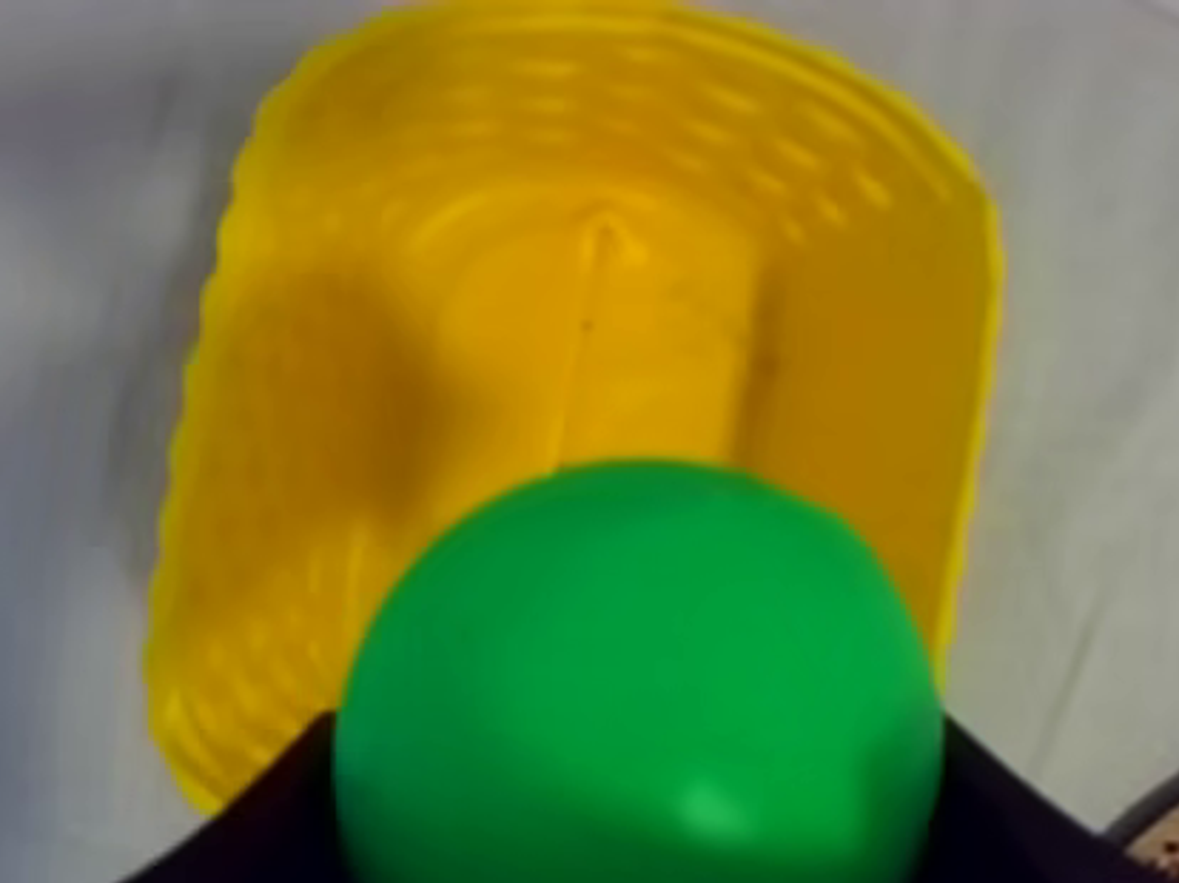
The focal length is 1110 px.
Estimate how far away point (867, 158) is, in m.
0.284
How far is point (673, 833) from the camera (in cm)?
10.1
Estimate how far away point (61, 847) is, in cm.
35.6
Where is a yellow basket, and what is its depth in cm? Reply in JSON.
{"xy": [605, 240], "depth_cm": 35.2}
